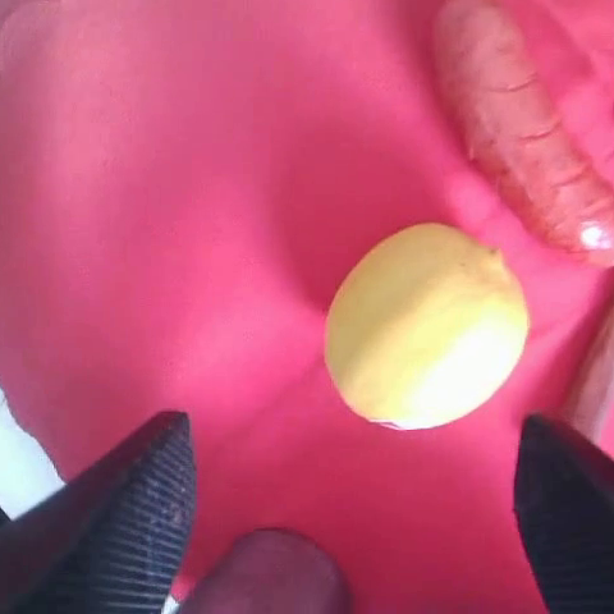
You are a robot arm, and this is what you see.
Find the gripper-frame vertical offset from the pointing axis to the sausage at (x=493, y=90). up 6.1 cm
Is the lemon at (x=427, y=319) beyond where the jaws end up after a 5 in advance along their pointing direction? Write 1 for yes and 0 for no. 0
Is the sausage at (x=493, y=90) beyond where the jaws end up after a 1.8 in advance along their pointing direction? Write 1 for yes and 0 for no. 1
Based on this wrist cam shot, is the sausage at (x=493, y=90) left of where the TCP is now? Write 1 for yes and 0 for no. 0
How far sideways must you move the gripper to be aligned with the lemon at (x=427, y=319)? right 2.0 cm
